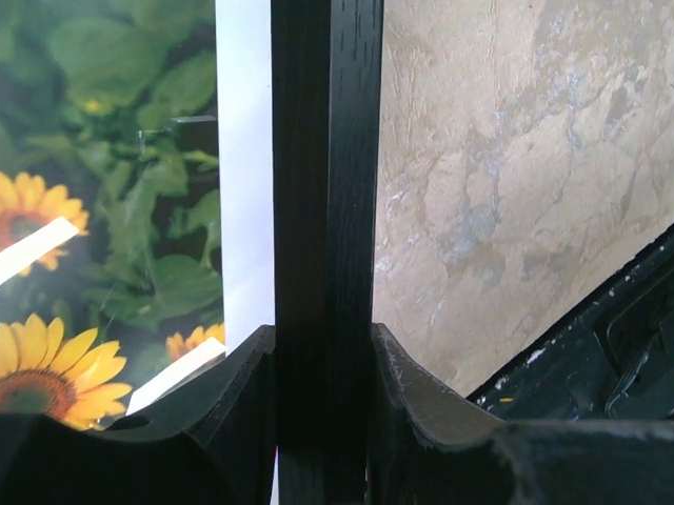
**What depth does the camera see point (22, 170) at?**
168 millimetres.

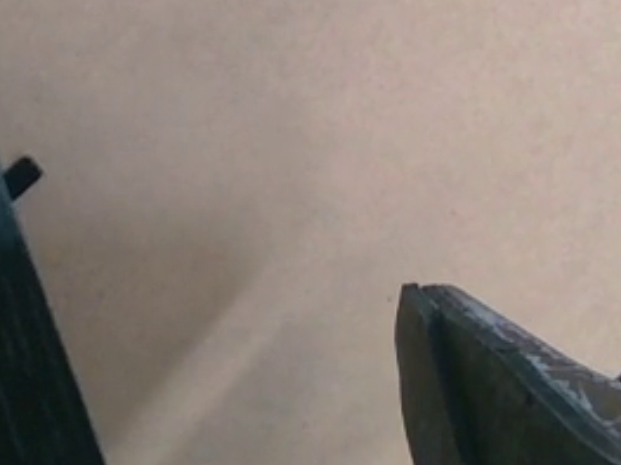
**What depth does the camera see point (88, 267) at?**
164 millimetres.

